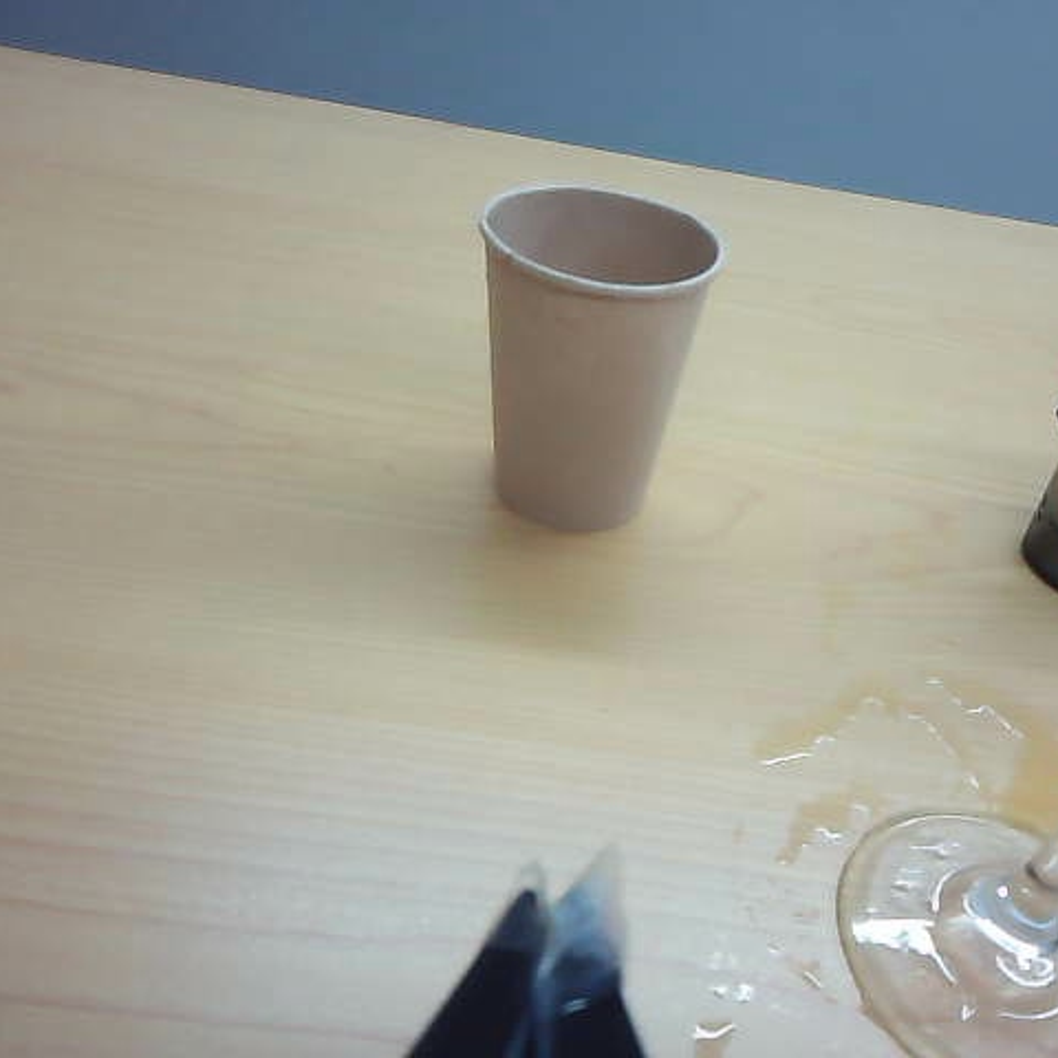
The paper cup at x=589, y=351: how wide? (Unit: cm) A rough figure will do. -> 6 centimeters
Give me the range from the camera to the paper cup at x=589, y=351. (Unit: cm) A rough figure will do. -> 29 centimeters
